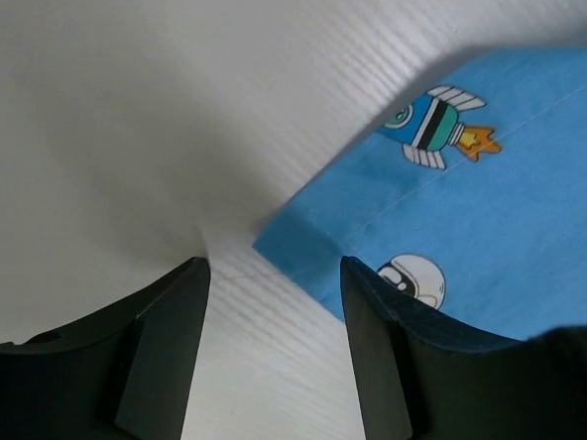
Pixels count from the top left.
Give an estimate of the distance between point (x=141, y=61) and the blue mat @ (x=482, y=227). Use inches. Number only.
5.5

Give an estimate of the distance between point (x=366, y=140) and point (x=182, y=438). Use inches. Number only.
6.4

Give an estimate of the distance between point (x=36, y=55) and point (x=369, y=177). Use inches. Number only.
4.5

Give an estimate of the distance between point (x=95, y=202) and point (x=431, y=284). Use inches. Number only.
5.4

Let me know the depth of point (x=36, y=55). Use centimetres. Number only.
11.4

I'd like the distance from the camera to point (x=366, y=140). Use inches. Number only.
5.3

